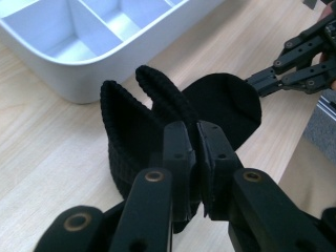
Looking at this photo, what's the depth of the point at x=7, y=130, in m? 0.188
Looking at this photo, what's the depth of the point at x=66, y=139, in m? 0.198
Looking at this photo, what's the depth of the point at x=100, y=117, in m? 0.211
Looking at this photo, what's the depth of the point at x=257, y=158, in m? 0.239
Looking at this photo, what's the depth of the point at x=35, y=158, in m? 0.187
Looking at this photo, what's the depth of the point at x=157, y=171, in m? 0.074
